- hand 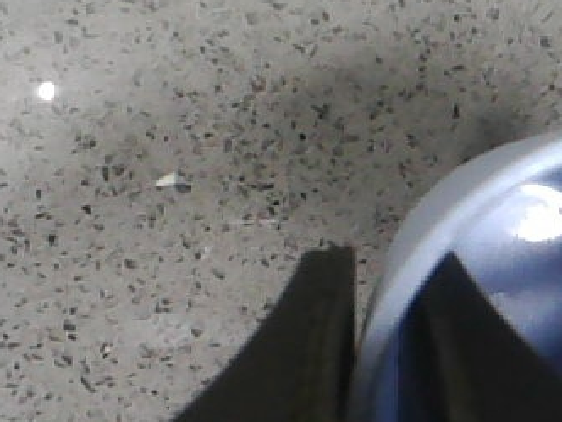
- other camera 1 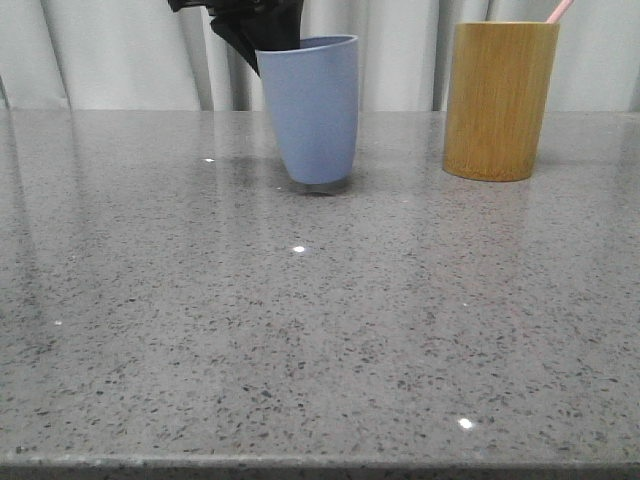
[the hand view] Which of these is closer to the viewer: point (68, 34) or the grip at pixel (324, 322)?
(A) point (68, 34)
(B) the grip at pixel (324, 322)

B

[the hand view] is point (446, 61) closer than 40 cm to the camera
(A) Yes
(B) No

A

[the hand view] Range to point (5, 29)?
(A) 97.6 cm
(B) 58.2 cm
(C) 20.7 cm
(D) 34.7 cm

C

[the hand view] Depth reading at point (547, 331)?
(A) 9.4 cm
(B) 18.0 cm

B

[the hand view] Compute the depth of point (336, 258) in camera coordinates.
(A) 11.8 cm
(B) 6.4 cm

A

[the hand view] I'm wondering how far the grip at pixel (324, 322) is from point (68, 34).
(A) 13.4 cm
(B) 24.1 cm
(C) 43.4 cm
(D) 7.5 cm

A

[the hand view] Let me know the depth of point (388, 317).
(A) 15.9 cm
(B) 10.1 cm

B

